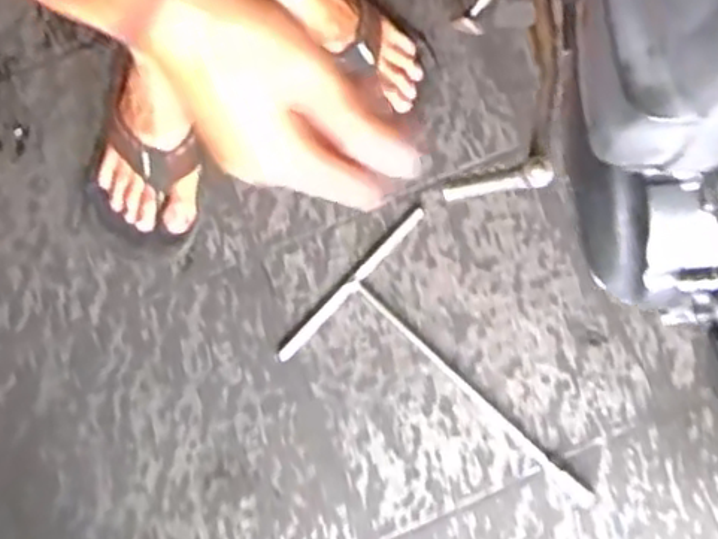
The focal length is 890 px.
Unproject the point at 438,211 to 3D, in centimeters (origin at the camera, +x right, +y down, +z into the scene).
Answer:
(8.0, -5.8, 87.9)

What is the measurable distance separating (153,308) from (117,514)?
0.622 ft

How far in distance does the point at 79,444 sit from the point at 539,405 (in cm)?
43.2

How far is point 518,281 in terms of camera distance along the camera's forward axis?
85.2 cm

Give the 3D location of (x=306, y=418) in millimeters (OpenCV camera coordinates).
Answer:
(-46, 139, 856)

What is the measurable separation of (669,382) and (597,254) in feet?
1.04

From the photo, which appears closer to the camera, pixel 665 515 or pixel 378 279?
pixel 665 515

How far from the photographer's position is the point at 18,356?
90.3 centimetres

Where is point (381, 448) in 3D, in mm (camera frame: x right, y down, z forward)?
(23, 165, 840)

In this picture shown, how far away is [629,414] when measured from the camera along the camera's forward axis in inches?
31.95

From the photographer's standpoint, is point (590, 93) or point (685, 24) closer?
point (685, 24)

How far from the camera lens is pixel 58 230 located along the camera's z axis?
0.92 m

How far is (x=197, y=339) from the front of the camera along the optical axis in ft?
2.90

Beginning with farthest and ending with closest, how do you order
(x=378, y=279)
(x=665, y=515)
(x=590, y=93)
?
(x=378, y=279)
(x=665, y=515)
(x=590, y=93)

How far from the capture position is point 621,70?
1.341 ft

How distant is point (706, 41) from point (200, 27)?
0.688 ft

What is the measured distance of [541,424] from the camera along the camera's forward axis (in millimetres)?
821

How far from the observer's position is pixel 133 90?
2.834ft

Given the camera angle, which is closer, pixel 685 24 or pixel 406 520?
pixel 685 24

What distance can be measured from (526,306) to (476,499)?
0.601ft

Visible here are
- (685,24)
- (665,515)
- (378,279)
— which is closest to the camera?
(685,24)

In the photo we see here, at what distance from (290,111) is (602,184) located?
0.831ft

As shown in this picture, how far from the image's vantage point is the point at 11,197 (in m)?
0.93
